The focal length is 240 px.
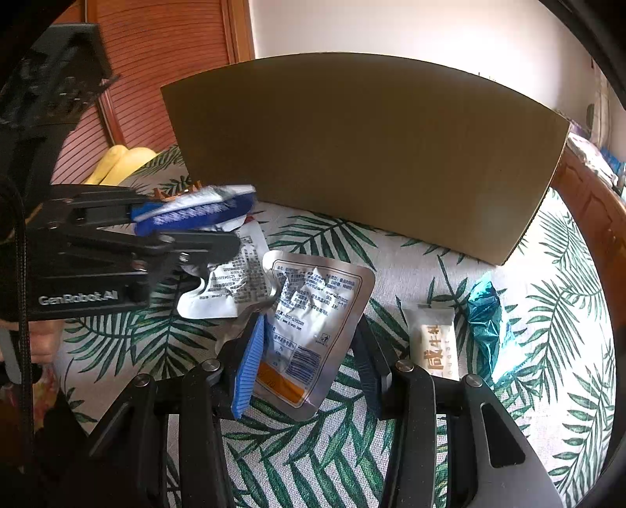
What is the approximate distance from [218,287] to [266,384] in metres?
0.062

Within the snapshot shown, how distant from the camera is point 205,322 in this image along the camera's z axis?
0.436 feet

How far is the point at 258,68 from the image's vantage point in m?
0.110

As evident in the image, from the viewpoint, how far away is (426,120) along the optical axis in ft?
0.325

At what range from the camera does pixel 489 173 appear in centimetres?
10.0

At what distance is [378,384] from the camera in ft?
0.230

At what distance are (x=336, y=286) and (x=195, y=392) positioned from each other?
0.271ft

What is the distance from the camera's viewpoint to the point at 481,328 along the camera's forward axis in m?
0.105

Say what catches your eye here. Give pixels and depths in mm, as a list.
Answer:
- leaf-print cloth (391,250): 161 mm
- blue foil candy (485,312): 105 mm
- wooden door (156,78): 578 mm
- white nougat bar (434,344): 100 mm

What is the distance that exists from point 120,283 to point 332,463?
0.371ft

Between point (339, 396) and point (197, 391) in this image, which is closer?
point (197, 391)

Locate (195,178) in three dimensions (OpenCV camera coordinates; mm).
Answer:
(-117, -85, 224)

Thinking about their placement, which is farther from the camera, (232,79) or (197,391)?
(232,79)

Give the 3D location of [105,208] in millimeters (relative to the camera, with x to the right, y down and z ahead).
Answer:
(-126, -32, 109)

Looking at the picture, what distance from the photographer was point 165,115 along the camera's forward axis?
0.701 m

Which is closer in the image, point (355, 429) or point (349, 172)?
point (355, 429)

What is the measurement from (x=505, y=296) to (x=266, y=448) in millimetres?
175

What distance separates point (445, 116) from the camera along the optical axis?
9.2 cm
